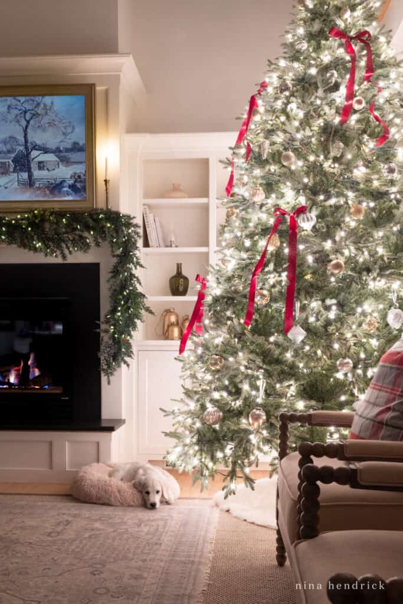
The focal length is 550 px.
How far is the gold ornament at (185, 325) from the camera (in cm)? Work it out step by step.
Edge pixels: (186, 314), (181, 335)
Real span ≈ 16.4 cm
Span in the image = √((186 − 181)² + (335 − 314)²) = 22 px
Depth = focal length × real span / span in the image = 550 × 16.4 / 22 = 410.0 cm
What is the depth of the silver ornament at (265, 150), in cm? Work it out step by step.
Edge pixels: (264, 140), (264, 159)
Real span ≈ 9.4 cm
Span in the image = 159 − 140 = 19 px
Depth = focal length × real span / span in the image = 550 × 9.4 / 19 = 272.1 cm
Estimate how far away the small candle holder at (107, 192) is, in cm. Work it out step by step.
Edge pixels: (106, 178), (107, 209)
Real span ≈ 21.0 cm
Span in the image = √((107 − 106)² + (209 − 178)²) = 31 px
Depth = focal length × real span / span in the image = 550 × 21.0 / 31 = 372.6 cm
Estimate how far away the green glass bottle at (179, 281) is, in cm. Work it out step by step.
Edge pixels: (178, 262), (178, 296)
Real span ≈ 25.7 cm
Span in the image = 296 − 262 = 34 px
Depth = focal length × real span / span in the image = 550 × 25.7 / 34 = 415.7 cm
